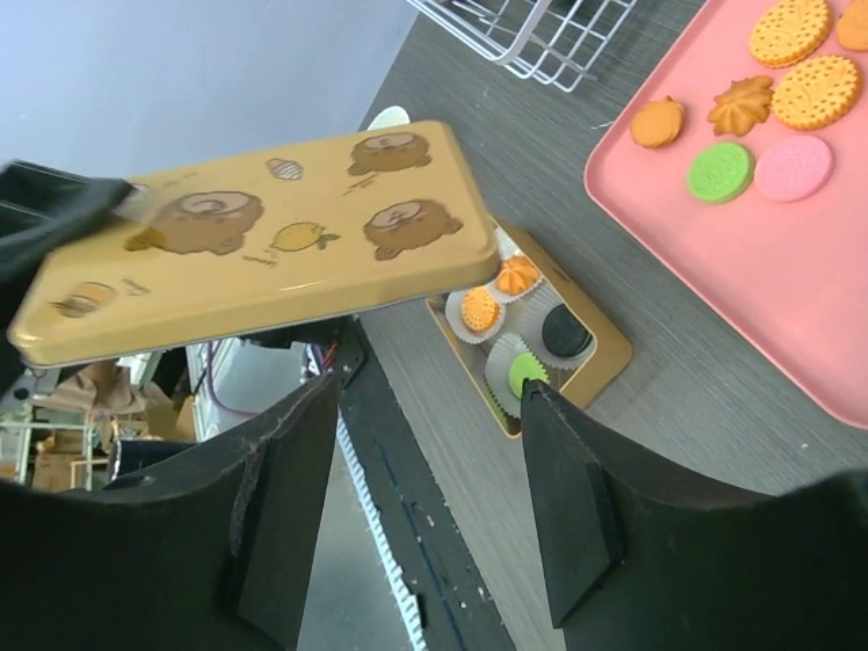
Operator: Give me the fingertip distance to the yellow bear-printed tin lid near <308, 231>. Answer in a sentence.
Robot: Distance from the claw tips to the yellow bear-printed tin lid near <308, 231> is estimated at 4.0 inches.
Operator: Give me the fingertip distance to the pink tray near <779, 267>. Answer in a sentence.
Robot: Distance from the claw tips to the pink tray near <779, 267> is estimated at 12.2 inches.
